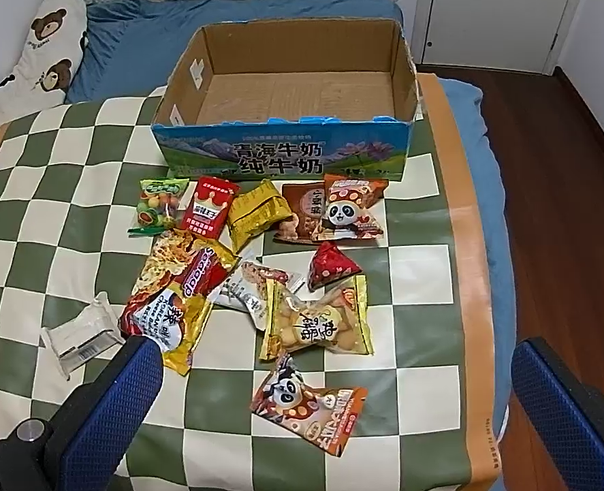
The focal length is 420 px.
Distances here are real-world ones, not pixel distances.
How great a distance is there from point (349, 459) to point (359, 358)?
113 millimetres

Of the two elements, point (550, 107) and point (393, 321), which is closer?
point (393, 321)

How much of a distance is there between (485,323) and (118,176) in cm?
55.0

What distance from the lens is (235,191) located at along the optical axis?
1.856ft

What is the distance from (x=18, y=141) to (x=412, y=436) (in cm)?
78.4

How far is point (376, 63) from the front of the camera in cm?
64.8

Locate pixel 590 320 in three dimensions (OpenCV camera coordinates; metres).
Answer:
(1.027, 0.289, 1.247)

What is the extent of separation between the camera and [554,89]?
76.28 inches

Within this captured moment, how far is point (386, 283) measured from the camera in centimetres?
49.2

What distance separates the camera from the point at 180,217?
55.7cm

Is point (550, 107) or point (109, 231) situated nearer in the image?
point (109, 231)

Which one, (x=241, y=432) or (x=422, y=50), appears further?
(x=422, y=50)

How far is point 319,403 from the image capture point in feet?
1.406

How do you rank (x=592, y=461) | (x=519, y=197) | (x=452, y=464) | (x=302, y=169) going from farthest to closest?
1. (x=519, y=197)
2. (x=302, y=169)
3. (x=452, y=464)
4. (x=592, y=461)

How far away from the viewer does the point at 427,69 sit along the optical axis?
197.8 cm

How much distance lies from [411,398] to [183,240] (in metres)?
0.341

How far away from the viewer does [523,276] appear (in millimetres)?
1360

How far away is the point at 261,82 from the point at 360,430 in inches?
21.86

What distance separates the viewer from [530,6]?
163.1 cm

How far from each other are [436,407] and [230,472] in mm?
231

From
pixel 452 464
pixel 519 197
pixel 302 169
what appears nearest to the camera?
pixel 452 464

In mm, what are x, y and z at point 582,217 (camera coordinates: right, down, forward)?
(1168, -102, 1482)

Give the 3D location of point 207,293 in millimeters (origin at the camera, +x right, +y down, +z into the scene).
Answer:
(-117, 59, 509)
